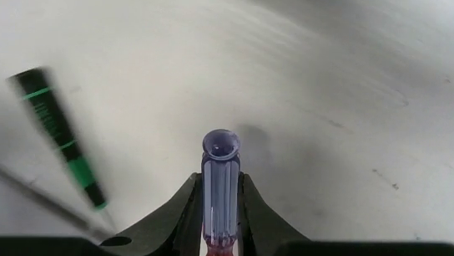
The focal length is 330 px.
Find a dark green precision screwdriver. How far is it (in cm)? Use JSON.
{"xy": [33, 81], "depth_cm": 18.9}
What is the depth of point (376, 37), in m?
0.133
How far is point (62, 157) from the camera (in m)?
0.208
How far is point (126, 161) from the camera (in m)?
0.207
